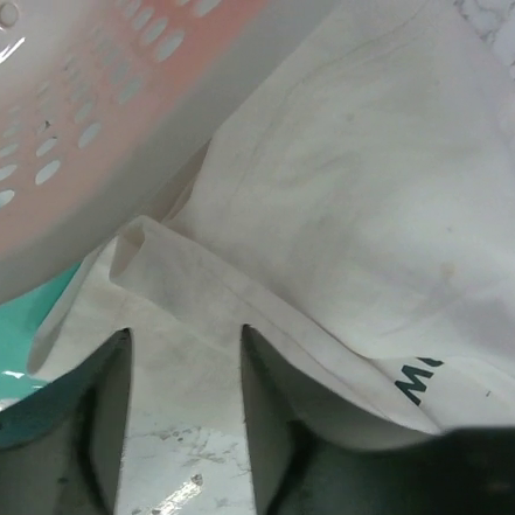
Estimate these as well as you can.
the cloth seen at <366, 218> lateral offset: 8.0 cm to the right
fingertip plane to the cloth seen at <366, 218>: 7.0 cm
